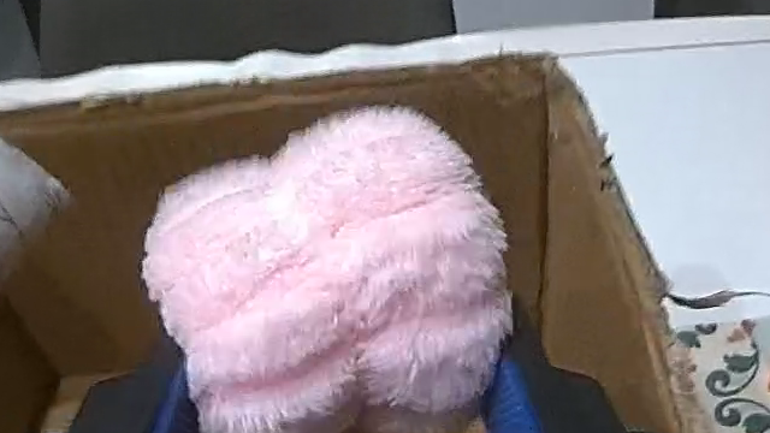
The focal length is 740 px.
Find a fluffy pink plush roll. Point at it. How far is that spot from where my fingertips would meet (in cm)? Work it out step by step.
Where the fingertips would meet: at (346, 322), depth ≈ 12.9 cm
Fluffy pink plush roll: at (332, 290), depth ≈ 9.8 cm
Ahead = object depth - fingertip depth = 9.8 - 12.9 = -3.1 cm
Right of the fingertips ≈ -0.2 cm
Down from the fingertips ≈ -1.3 cm
Distance = √(ahead² + right² + down²) = √((-3.1)² + (-0.2)² + (-1.3)²) = 3.4 cm
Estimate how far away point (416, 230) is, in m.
0.100
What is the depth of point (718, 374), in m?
0.272
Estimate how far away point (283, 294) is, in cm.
9.9
